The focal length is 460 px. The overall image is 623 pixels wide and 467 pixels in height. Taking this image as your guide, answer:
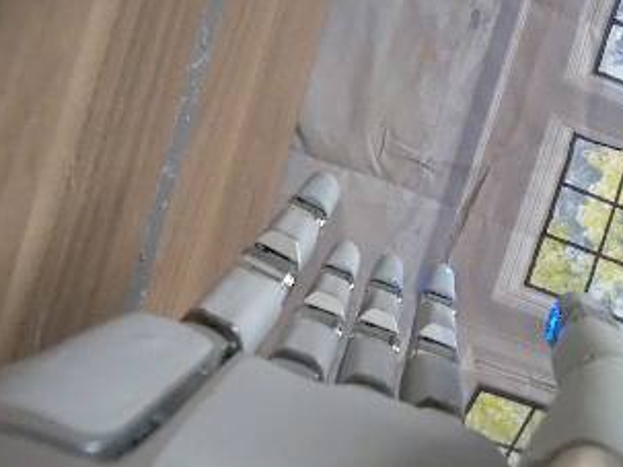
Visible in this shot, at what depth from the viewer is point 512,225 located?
1.548 ft

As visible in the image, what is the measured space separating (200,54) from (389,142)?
282 millimetres

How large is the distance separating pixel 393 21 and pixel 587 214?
0.29 m

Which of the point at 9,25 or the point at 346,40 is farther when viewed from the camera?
the point at 346,40

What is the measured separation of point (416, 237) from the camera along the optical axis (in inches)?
19.19

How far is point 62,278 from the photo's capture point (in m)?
0.20

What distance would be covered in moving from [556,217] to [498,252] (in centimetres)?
7.3

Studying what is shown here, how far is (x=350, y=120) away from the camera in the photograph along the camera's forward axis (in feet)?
1.68

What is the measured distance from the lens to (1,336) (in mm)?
172

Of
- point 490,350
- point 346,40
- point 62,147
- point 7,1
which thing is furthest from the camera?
point 346,40

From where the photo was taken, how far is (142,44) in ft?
0.68

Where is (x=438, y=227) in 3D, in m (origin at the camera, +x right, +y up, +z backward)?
(0.141, 0.006, -0.484)

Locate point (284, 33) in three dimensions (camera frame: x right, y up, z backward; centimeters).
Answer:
(-1.6, 14.4, -38.9)

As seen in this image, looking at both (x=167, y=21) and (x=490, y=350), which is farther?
(x=490, y=350)

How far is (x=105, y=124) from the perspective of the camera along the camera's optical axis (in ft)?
0.65

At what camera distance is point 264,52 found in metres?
0.35

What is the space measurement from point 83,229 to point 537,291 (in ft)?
1.42

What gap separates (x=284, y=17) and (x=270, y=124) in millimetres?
79

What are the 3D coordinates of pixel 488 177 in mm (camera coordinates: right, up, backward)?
(195, 56, -479)

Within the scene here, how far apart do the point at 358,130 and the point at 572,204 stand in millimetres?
246

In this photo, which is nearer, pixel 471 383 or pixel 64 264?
pixel 64 264

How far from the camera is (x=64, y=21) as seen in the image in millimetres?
165

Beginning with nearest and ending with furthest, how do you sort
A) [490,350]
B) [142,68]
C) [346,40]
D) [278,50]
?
[142,68] < [278,50] < [490,350] < [346,40]
